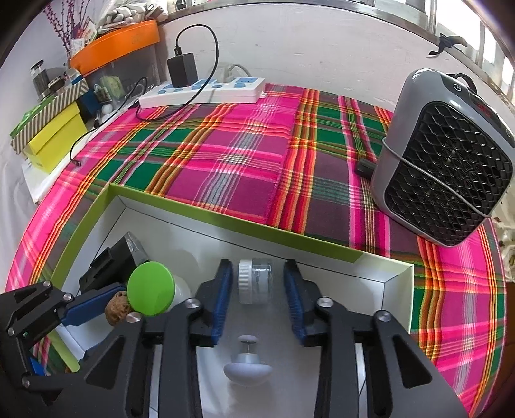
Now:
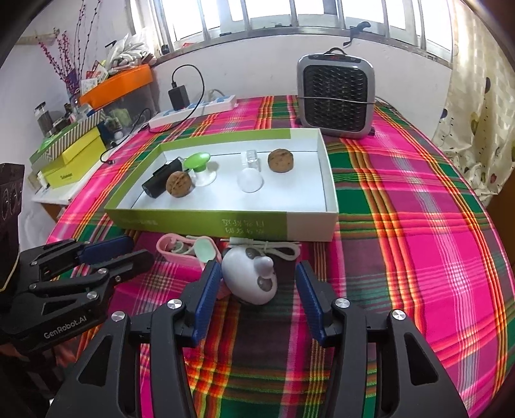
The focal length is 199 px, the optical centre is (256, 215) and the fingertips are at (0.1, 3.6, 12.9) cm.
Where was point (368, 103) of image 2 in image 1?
[487, 216]
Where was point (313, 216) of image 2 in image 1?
out of view
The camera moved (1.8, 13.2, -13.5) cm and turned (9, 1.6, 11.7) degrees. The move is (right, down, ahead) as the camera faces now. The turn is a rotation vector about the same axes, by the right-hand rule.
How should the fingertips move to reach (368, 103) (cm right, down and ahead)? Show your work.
Match in image 1: (487, 216)
Lens distortion: too large to triangulate
Depth ~ 21.0 cm
Right of the camera ~ 15.7 cm
Down from the camera ~ -15.6 cm
Offset = (right, down, depth) - fingertips = (15.7, -15.6, 21.0) - (0.1, 3.6, 12.9) = (15.6, -19.2, 8.1) cm
Between the fingers? no
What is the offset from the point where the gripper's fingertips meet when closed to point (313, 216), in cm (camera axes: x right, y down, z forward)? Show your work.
Match in image 1: out of view, so can't triangulate
Depth ~ 13.4 cm
Right of the camera ~ 4.0 cm
Down from the camera ~ 0.0 cm
Offset = (right, down, depth) - fingertips = (4.0, 0.0, 13.4) - (0.1, 3.6, 12.9) = (3.9, -3.6, 0.5) cm
Between the fingers? no
